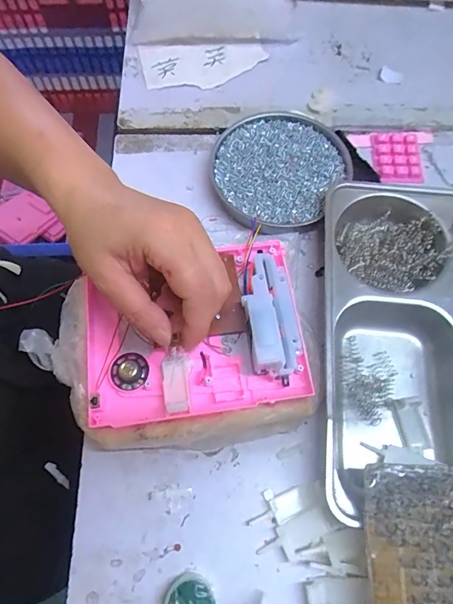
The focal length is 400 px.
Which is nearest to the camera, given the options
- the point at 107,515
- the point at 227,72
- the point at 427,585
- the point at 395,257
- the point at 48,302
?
the point at 427,585

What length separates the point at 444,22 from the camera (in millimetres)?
513

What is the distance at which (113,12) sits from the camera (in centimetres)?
106.2

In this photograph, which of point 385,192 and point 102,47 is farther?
point 102,47

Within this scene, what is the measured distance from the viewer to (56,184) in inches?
10.48

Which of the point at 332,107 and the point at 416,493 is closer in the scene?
the point at 416,493

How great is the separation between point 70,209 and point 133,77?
0.29 meters

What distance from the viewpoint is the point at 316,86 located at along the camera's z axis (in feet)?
1.55

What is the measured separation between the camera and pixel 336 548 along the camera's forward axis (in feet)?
0.91

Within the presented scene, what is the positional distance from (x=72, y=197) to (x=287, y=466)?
0.25 metres

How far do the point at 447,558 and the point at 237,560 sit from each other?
0.452ft

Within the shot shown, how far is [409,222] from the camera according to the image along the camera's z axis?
0.37 m

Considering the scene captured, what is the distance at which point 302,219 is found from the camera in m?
0.38

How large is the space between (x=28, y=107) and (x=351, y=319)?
31.1 centimetres

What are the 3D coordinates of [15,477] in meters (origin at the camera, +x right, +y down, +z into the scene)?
(-0.189, 0.157, 0.362)

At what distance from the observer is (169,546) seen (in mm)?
293

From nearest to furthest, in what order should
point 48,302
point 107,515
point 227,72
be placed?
point 107,515
point 48,302
point 227,72

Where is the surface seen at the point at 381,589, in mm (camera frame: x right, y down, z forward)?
(94, 174, 244)

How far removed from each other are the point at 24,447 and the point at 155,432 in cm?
16.9

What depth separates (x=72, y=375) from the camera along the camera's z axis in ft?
1.00

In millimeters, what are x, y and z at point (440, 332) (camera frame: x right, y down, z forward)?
(178, 25, 335)

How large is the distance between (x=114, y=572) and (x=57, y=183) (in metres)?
0.27
